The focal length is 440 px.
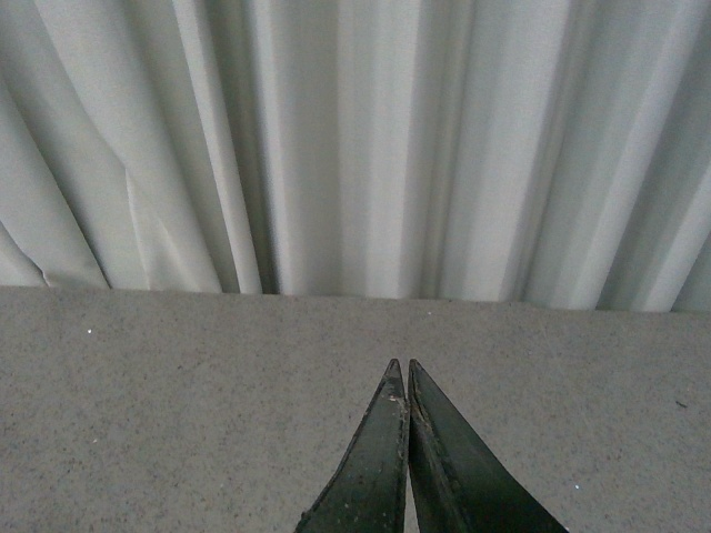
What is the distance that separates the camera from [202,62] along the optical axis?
0.419 meters

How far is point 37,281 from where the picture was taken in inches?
23.51

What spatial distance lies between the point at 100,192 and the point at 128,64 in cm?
18.5

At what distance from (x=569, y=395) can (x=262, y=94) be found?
1.440 feet

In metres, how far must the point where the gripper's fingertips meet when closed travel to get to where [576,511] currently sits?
0.338

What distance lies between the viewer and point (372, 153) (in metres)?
0.514

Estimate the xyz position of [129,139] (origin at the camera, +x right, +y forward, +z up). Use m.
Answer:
(-0.234, 0.453, 0.137)

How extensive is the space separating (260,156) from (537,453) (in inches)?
16.59

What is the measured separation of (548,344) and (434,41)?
1.154 feet

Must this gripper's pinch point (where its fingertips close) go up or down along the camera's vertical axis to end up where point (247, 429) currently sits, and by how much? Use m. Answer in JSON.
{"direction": "down", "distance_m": 0.123}

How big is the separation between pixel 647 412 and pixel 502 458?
0.163 metres

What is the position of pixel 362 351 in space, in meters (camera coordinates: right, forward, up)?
(0.008, 0.497, -0.089)

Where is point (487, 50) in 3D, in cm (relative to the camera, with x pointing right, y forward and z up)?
(13.7, 45.9, 23.2)

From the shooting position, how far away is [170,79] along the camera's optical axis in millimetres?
459

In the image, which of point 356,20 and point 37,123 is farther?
point 37,123

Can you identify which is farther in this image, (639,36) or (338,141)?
(338,141)

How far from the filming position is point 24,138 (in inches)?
18.60

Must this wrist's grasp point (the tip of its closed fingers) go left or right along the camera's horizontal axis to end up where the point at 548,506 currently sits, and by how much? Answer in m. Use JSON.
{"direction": "right", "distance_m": 0.144}

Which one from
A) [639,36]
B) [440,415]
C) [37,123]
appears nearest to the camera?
[440,415]

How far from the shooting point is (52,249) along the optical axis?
548mm

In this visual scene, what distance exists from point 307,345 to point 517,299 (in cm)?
31.3

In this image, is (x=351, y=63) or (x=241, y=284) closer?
(x=351, y=63)

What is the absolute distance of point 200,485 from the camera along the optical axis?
0.360 metres

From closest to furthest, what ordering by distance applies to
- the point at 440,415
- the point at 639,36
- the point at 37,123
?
1. the point at 440,415
2. the point at 639,36
3. the point at 37,123

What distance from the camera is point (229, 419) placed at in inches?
16.42

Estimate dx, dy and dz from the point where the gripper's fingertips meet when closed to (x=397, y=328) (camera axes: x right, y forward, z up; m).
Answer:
(0.042, 0.434, -0.045)

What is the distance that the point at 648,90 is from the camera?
425mm
